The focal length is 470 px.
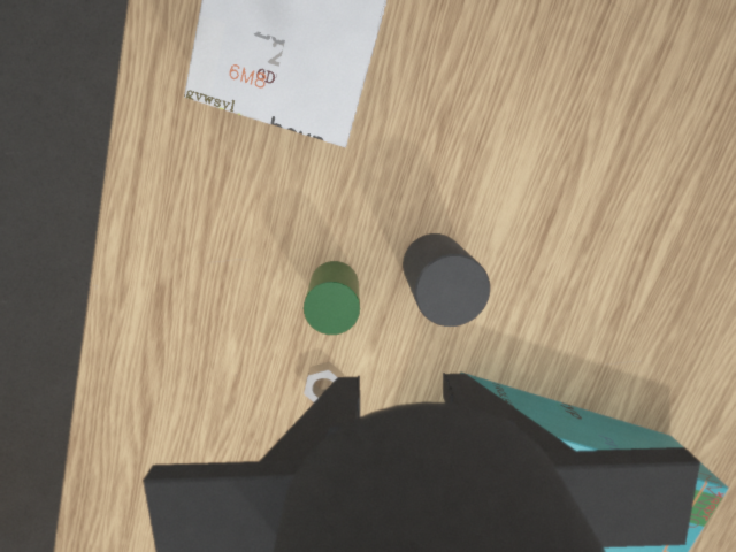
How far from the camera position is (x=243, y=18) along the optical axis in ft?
0.735

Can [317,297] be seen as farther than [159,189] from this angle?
No

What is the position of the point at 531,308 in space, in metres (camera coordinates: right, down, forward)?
(0.117, 0.023, 0.335)

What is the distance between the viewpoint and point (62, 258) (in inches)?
37.57

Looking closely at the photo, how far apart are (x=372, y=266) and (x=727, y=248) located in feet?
0.818

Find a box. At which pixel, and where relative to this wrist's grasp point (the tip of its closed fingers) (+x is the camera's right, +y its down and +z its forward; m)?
(285, 61), offset (-0.051, -0.142, 0.074)

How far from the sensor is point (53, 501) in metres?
1.109

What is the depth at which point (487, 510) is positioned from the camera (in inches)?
2.46

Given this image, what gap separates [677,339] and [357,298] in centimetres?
24.8

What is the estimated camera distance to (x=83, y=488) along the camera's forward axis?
36.1cm

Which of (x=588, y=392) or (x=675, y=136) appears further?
(x=588, y=392)

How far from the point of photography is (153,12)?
276 mm

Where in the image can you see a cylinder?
[445,281]

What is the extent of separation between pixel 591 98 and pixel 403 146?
0.405 feet

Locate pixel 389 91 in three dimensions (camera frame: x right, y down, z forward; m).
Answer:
(0.013, -0.115, 0.292)

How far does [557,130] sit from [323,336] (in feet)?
0.684

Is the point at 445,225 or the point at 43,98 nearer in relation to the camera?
the point at 445,225

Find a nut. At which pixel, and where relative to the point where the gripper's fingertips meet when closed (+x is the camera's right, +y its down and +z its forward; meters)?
(319, 374), offset (-0.045, 0.032, 0.172)

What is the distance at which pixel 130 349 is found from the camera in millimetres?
332

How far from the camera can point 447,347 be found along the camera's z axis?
34.1cm
